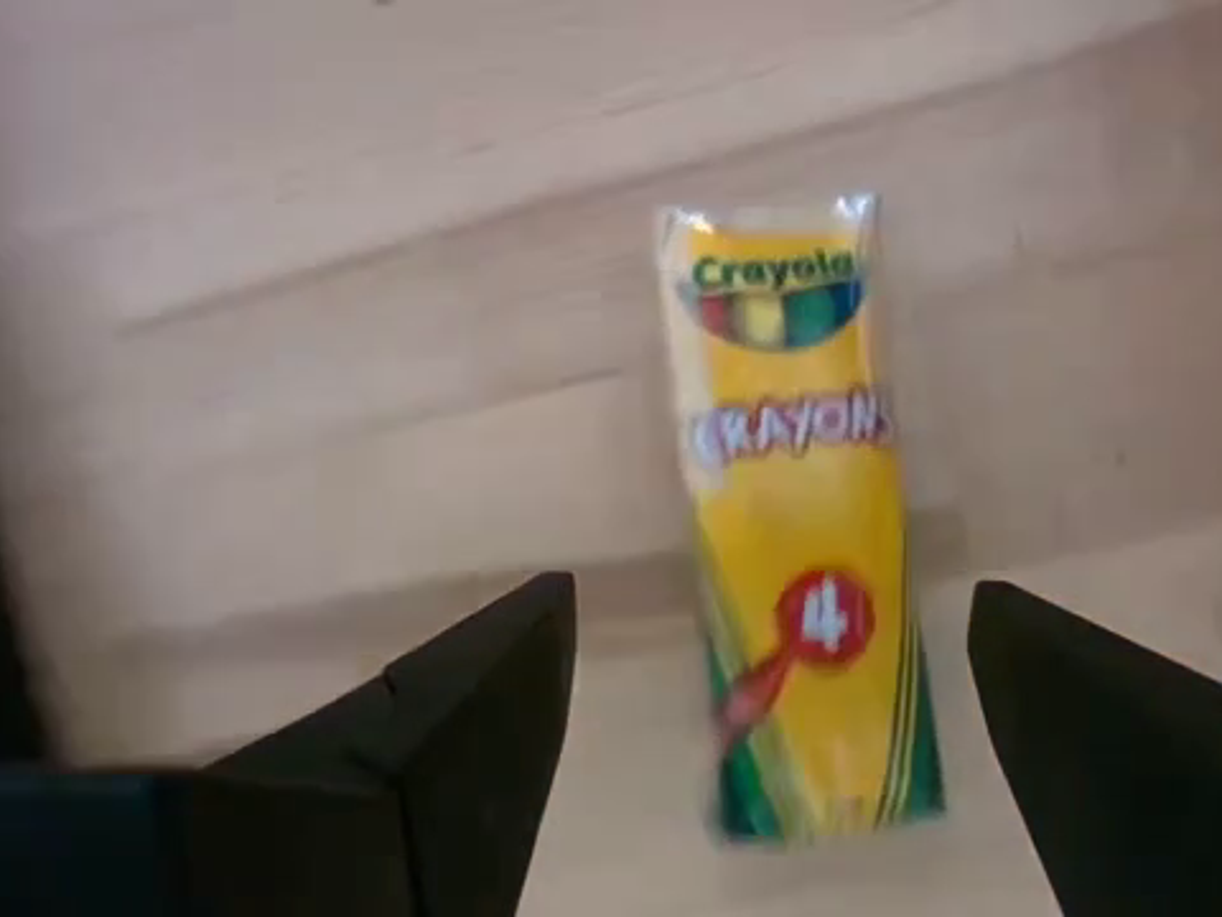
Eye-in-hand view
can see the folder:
nope
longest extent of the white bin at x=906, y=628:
not in the image
